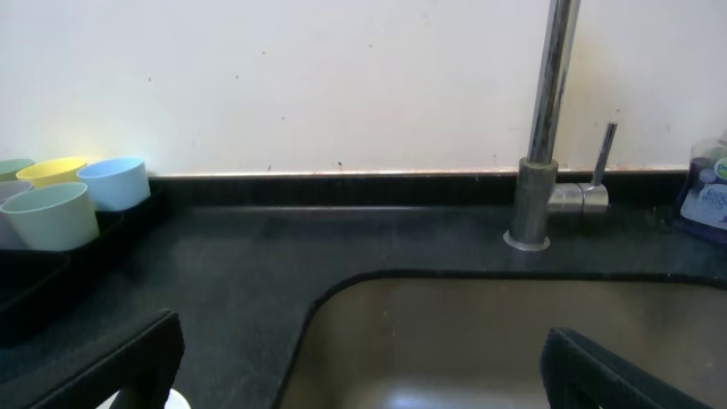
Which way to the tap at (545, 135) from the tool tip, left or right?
Right.
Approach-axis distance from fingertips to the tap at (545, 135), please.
0.282m.
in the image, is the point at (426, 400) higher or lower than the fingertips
Lower.
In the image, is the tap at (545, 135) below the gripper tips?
No.
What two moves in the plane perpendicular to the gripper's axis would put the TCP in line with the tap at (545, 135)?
Right by 0.172m and down by 0.032m.
